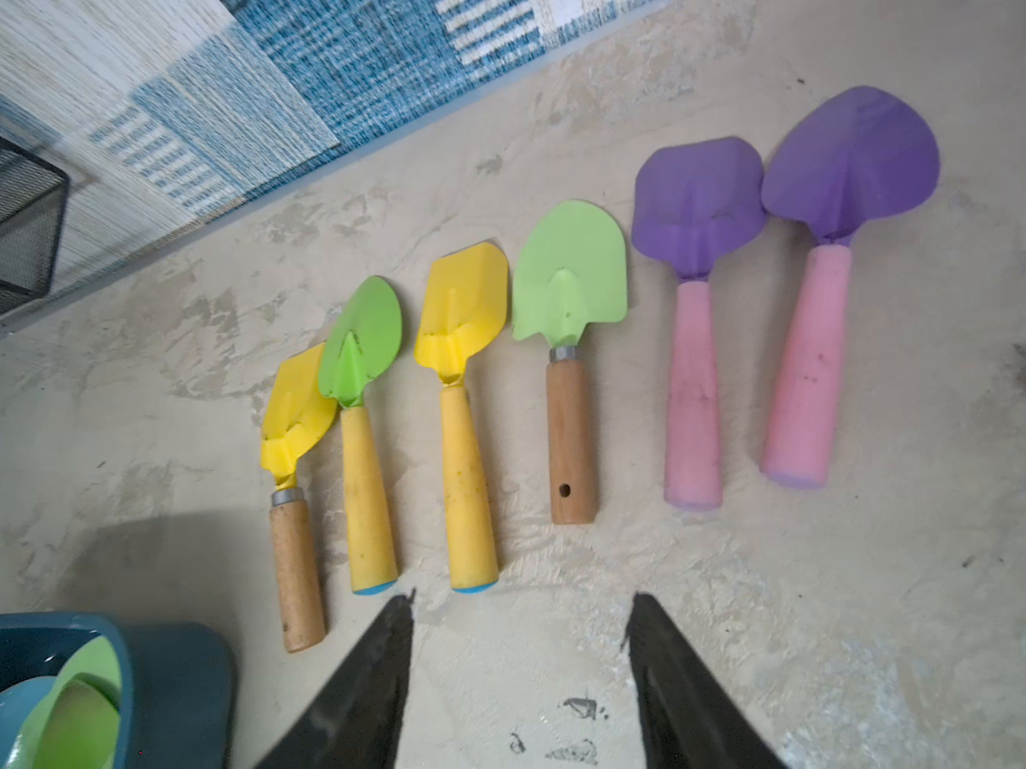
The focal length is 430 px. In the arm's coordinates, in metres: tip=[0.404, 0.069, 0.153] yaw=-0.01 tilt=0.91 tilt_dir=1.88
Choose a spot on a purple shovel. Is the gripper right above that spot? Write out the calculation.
Purple shovel: pixel (701, 214)
Where the gripper would land: (625, 595)
Error right in the image ~ 0.059 m
Error up in the image ~ 0.170 m
Image right, in the arm's axes = (cos(yaw), sin(yaw)) = (cos(-0.01), sin(-0.01)) = (1.000, -0.010)
Image up, in the arm's axes = (-sin(yaw), cos(yaw)) = (0.010, 1.000)
Move = error right * image right + error up * image up = 0.059 * (1.000, -0.010) + 0.170 * (0.010, 1.000) = (0.061, 0.169) m
New position = tip + move = (0.404, 0.069) + (0.061, 0.169) = (0.465, 0.238) m
Length of the move = sqrt(0.061**2 + 0.169**2) = 0.180 m
Lined up (within 0.02 m)? 0.180 >= 0.02, so no
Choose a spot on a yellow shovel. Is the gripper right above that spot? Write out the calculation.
Yellow shovel: pixel (466, 286)
Where the gripper would land: (625, 595)
Error right in the image ~ -0.081 m
Error up in the image ~ 0.165 m
Image right, in the arm's axes = (cos(yaw), sin(yaw)) = (cos(-0.01), sin(-0.01)) = (1.000, -0.010)
Image up, in the arm's axes = (-sin(yaw), cos(yaw)) = (0.010, 1.000)
Move = error right * image right + error up * image up = -0.081 * (1.000, -0.010) + 0.165 * (0.010, 1.000) = (-0.079, 0.166) m
New position = tip + move = (0.404, 0.069) + (-0.079, 0.166) = (0.325, 0.235) m
Length of the move = sqrt((-0.079)**2 + 0.166**2) = 0.184 m
Lined up (within 0.02 m)? 0.184 >= 0.02, so no
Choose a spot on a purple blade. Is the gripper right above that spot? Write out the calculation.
Purple blade: pixel (855, 164)
Where the gripper would land: (625, 595)
Error right in the image ~ 0.128 m
Error up in the image ~ 0.177 m
Image right, in the arm's axes = (cos(yaw), sin(yaw)) = (cos(-0.01), sin(-0.01)) = (1.000, -0.010)
Image up, in the arm's axes = (-sin(yaw), cos(yaw)) = (0.010, 1.000)
Move = error right * image right + error up * image up = 0.128 * (1.000, -0.010) + 0.177 * (0.010, 1.000) = (0.130, 0.176) m
New position = tip + move = (0.404, 0.069) + (0.130, 0.176) = (0.534, 0.245) m
Length of the move = sqrt(0.130**2 + 0.176**2) = 0.219 m
Lined up (within 0.02 m)? 0.219 >= 0.02, so no
